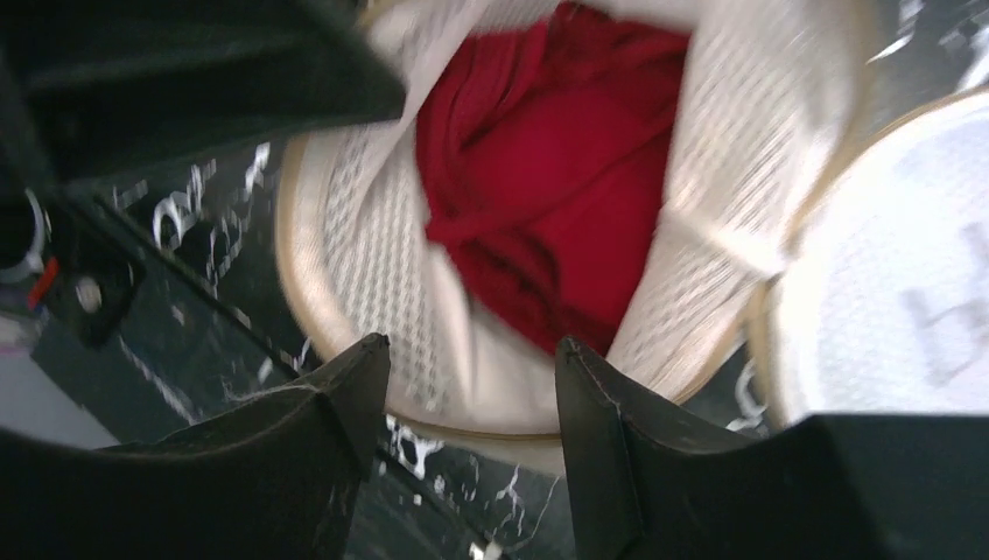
In the gripper's forward direction, the gap from the tips to the red bra at pixel (548, 187) measures 6 cm.
To line up with the red bra at pixel (548, 187), the gripper must shift right.
